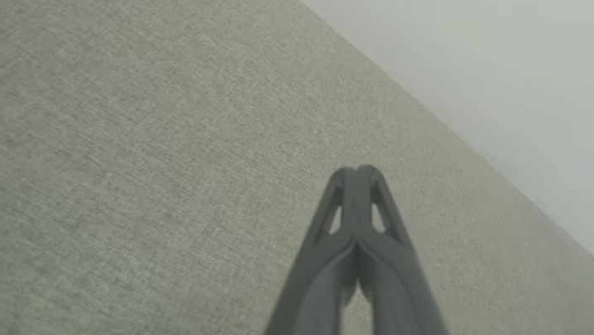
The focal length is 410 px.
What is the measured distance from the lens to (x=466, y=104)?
65.2 centimetres

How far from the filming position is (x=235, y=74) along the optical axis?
0.897ft

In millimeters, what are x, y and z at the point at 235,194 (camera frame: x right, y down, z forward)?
(-31, 14, 223)

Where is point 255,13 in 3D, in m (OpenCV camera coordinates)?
(-0.032, -0.123, 0.334)

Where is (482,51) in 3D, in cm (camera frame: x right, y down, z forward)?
(28.6, -18.1, 58.8)

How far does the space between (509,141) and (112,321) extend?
68.5 centimetres

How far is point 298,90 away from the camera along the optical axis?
30.4cm

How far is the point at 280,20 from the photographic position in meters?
0.35

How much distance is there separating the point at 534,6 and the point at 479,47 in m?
0.10

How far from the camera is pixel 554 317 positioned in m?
0.34

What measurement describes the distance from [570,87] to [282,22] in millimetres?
513

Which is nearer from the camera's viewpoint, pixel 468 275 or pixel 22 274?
pixel 22 274

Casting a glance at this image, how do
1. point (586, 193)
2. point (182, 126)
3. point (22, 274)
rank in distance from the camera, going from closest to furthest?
point (22, 274)
point (182, 126)
point (586, 193)

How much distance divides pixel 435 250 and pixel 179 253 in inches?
6.96

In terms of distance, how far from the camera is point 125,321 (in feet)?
0.56

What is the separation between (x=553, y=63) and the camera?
0.57 metres

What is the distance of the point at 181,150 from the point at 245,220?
0.157 ft

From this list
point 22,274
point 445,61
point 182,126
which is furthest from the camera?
point 445,61

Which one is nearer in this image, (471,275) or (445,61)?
(471,275)

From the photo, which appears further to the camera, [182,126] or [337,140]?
[337,140]

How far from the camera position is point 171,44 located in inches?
10.09

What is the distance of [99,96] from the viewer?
0.21 m

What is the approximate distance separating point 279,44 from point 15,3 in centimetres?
16.3
